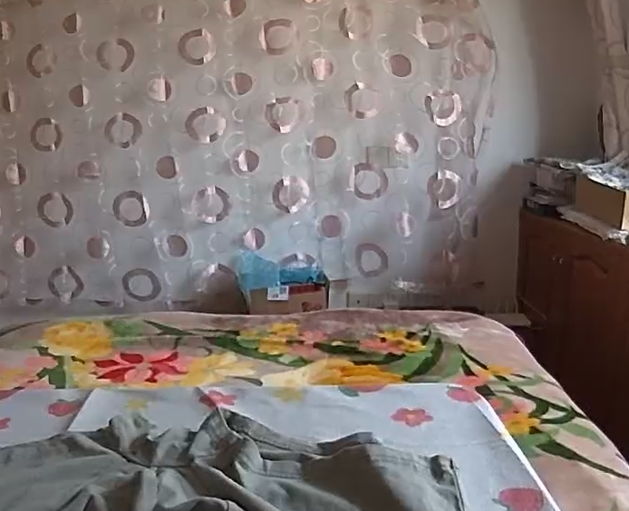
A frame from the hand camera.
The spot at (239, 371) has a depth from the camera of 1.14 meters.
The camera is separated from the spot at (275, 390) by 0.46 meters.
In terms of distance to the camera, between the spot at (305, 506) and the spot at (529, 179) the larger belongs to the spot at (529, 179).
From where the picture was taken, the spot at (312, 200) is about 2.14 meters away.
